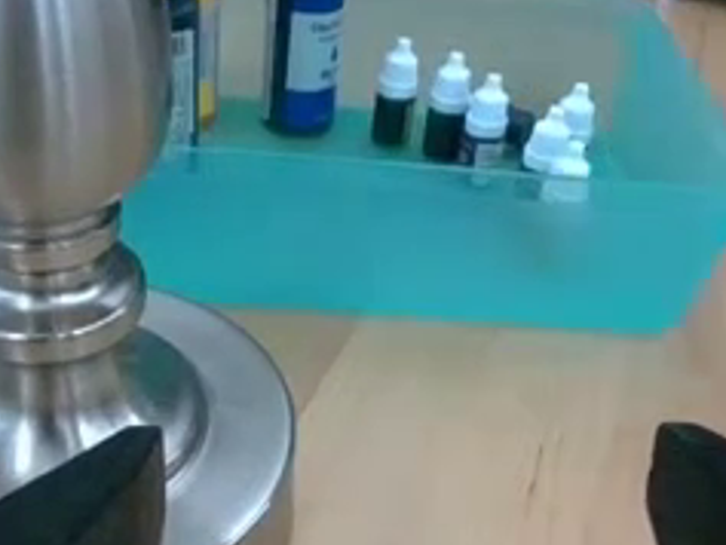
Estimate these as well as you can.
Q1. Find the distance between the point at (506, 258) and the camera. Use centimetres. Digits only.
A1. 34.0

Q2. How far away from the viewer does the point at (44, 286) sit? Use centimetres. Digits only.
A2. 20.9

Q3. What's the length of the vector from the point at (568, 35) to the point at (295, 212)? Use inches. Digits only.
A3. 7.2

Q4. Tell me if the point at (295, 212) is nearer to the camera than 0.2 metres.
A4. nope

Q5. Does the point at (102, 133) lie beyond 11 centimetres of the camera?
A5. yep

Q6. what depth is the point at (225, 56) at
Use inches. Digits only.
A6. 18.6

